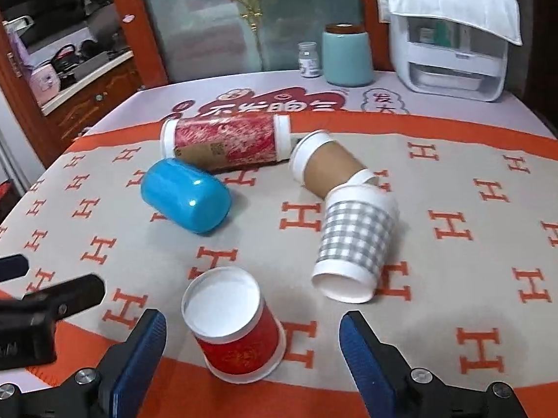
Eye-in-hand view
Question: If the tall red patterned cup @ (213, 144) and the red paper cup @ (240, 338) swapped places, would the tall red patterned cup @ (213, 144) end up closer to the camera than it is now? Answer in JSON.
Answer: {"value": "yes"}

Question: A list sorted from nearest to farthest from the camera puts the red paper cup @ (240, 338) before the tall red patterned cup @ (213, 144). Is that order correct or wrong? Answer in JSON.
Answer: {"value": "correct"}

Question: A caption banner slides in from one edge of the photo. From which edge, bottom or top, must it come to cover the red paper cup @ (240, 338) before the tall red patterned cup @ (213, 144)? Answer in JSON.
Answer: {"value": "bottom"}

